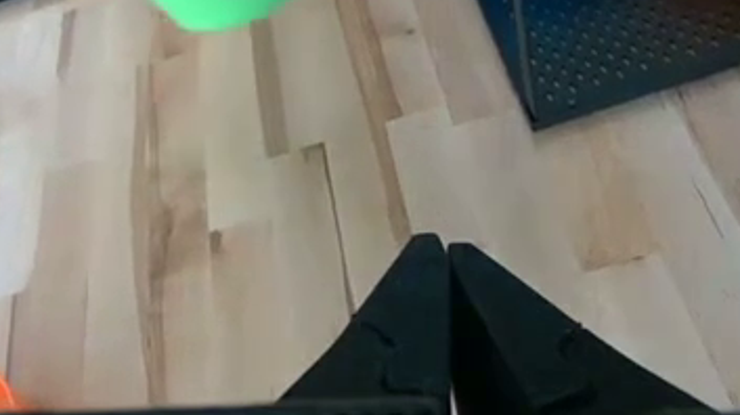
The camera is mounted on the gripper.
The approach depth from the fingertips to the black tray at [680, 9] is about 14.4 in.
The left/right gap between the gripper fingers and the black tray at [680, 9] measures 7.2 in right.
